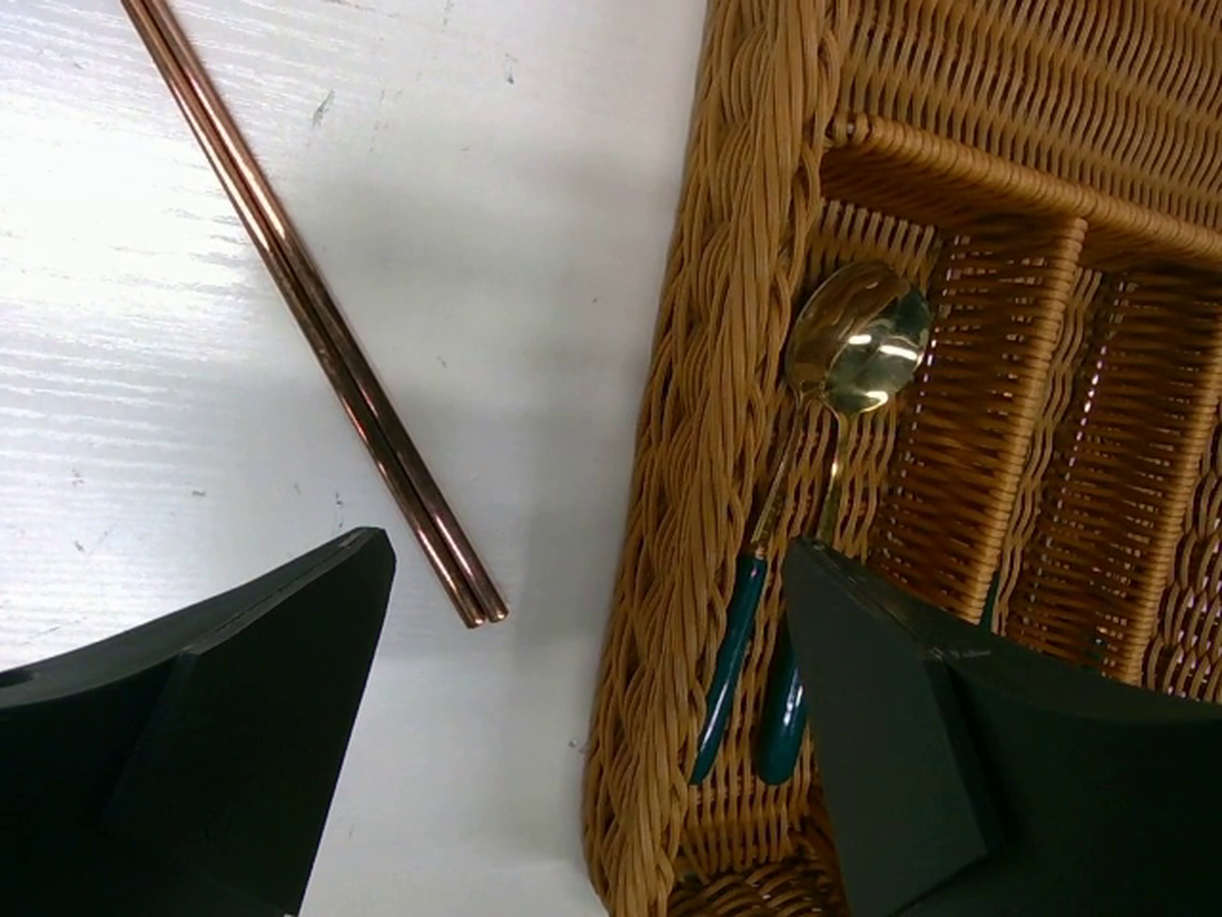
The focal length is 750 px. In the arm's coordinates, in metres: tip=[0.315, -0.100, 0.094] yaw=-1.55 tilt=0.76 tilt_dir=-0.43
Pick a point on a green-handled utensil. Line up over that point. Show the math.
Green-handled utensil: pixel (821, 352)
Where the gripper would land: (484, 465)
Error right in the picture ~ 0.099 m
Error up in the picture ~ 0.033 m
Picture right, in the arm's axes = (cos(yaw), sin(yaw)) = (cos(-1.55), sin(-1.55)) = (0.021, -1.000)
Picture up, in the arm's axes = (-sin(yaw), cos(yaw)) = (1.000, 0.021)
Move = error right * picture right + error up * picture up = 0.099 * (0.021, -1.000) + 0.033 * (1.000, 0.021) = (0.035, -0.098) m
Goal = tip + move = (0.315, -0.100) + (0.035, -0.098) = (0.350, -0.198) m
Distance to move = sqrt(0.035**2 + (-0.098)**2) = 0.104 m
Lined up already (within 0.02 m)? 0.104 >= 0.02, so no
